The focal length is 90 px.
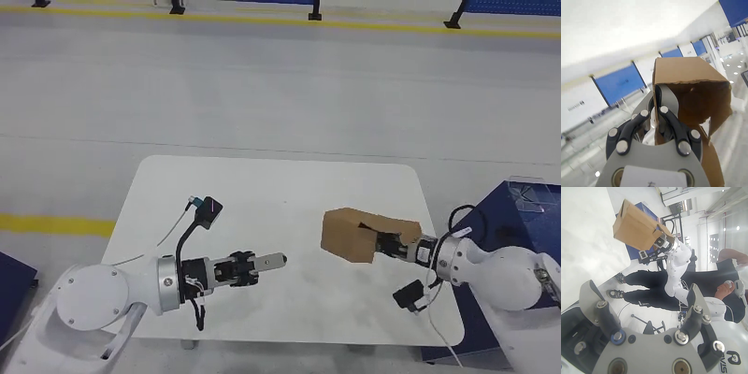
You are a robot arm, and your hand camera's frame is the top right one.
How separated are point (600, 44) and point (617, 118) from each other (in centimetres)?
557.6

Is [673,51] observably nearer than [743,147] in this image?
No

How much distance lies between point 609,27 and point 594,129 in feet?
19.225

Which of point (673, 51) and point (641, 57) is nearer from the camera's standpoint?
point (641, 57)

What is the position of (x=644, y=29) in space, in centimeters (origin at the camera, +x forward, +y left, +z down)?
(41.4, 4.9, -33.3)

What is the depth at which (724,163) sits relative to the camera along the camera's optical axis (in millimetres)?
2916

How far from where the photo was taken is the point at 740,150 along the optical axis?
2987 millimetres

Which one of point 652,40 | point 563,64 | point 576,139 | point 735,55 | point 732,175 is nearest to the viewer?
point 563,64

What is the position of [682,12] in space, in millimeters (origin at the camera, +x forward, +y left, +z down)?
(434, -155, -445)

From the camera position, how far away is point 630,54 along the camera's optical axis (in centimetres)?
260.9

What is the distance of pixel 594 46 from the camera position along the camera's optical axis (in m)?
0.347

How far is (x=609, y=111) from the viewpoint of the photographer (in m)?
5.014

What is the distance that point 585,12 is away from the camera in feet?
0.627

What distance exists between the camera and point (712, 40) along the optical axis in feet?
15.006

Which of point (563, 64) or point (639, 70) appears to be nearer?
point (563, 64)

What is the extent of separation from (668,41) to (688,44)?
223.3 centimetres

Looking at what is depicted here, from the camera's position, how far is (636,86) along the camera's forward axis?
3.381 m

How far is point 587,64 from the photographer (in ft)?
5.972

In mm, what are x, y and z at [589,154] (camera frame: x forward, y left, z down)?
(4310, 3506, 3339)

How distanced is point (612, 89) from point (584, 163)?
14.785 feet

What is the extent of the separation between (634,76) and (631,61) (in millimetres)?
628

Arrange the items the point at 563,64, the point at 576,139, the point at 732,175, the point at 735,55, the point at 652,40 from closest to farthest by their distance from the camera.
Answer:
1. the point at 563,64
2. the point at 652,40
3. the point at 732,175
4. the point at 576,139
5. the point at 735,55

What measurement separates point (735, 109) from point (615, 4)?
5394mm
